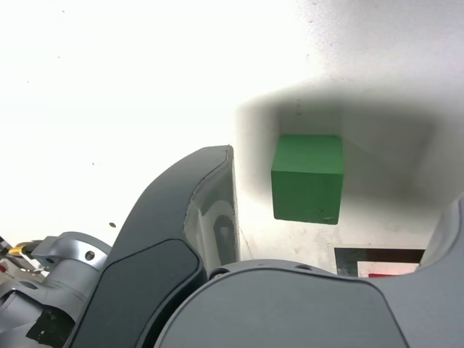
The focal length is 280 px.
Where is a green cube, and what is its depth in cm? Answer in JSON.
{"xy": [307, 172], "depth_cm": 15.6}
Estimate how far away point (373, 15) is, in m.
0.135
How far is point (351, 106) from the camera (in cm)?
16.5
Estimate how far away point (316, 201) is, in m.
0.165
